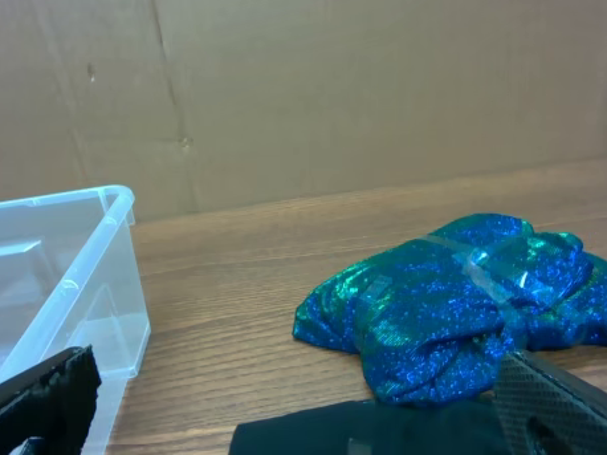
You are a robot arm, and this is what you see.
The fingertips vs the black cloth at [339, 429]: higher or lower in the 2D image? The fingertips are higher in the 2D image.
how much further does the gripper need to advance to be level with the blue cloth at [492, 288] About 7.6 in along the axis.
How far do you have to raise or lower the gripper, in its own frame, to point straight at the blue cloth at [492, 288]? Shift 4.3 in down.
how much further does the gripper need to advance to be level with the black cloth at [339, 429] About 4.5 in along the axis.
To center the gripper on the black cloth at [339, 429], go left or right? From what I can see, right.
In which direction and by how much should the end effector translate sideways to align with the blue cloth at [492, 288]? 5.6 in to the right, approximately.
